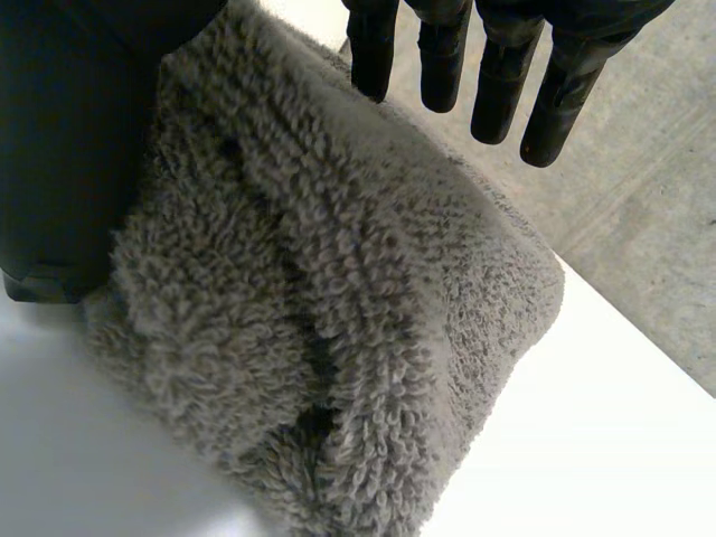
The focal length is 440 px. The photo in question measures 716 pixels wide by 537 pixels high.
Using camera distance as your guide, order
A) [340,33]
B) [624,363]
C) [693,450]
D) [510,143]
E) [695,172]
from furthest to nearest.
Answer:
1. [340,33]
2. [510,143]
3. [695,172]
4. [624,363]
5. [693,450]

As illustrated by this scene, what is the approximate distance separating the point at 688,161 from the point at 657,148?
4.0cm

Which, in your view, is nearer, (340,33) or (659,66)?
(659,66)

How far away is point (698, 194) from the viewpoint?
0.55m

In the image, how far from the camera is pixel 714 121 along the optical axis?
1.766 feet

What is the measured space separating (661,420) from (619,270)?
0.34 meters

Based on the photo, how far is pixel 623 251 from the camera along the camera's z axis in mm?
596

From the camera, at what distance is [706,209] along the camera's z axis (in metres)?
0.54

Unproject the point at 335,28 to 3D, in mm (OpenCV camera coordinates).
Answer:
(-36, -442, 820)

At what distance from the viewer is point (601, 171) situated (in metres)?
0.61

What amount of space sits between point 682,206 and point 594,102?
7.22 inches

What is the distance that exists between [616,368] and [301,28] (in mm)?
727

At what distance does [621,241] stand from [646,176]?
0.296 feet

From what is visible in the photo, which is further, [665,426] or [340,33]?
[340,33]

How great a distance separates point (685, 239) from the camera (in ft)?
1.82

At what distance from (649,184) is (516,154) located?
0.18 metres

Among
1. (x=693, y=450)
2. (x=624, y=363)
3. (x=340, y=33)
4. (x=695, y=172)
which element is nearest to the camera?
(x=693, y=450)

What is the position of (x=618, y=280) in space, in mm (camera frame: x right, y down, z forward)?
(362, 21, 600)

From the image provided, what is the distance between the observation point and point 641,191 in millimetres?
583

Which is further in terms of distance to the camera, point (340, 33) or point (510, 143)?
point (340, 33)

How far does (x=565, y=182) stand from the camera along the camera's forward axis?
2.098 ft

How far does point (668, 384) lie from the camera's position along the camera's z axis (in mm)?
416

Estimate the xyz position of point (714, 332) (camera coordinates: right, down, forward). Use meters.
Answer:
(0.444, 0.084, 0.538)
